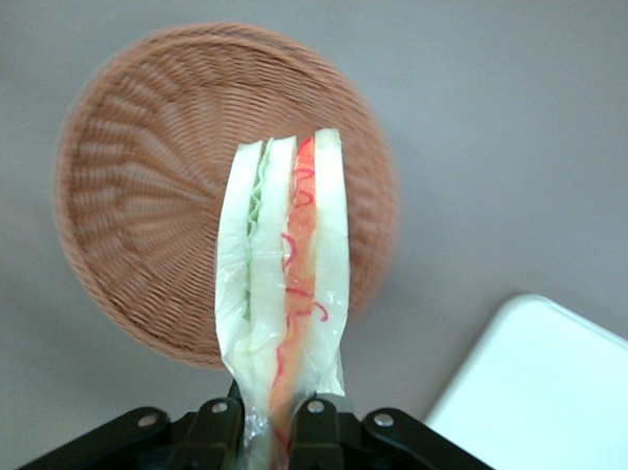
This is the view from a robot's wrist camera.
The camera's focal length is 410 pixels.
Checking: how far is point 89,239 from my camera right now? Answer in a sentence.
Its depth is about 36.7 cm.
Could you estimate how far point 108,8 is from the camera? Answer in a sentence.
I'd estimate 36.6 cm.
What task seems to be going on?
A gripper is moving a wrapped sandwich into or out of a basket.
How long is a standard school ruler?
About 30 centimetres (12 inches)
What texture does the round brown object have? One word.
Woven
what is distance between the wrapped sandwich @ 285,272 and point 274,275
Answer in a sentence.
The distance is about 0.4 cm.
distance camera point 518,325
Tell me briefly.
Somewhere near 39.8 cm.
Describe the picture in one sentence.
A black gripper holds a sandwich in clear wrapping above a round wicker basket on a grey surface, with a white object at the lower right.
